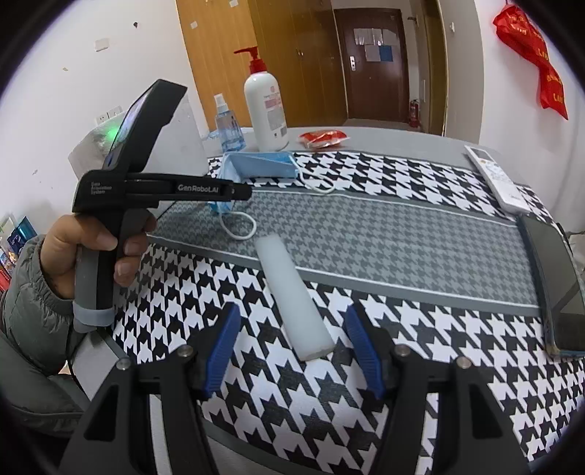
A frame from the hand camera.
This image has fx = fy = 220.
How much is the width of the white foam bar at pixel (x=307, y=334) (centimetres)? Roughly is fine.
About 2 cm across.

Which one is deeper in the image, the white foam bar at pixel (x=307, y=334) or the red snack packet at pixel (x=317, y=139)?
The red snack packet is more distant.

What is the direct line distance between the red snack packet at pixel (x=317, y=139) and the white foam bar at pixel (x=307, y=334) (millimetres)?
Best guess: 297 mm.

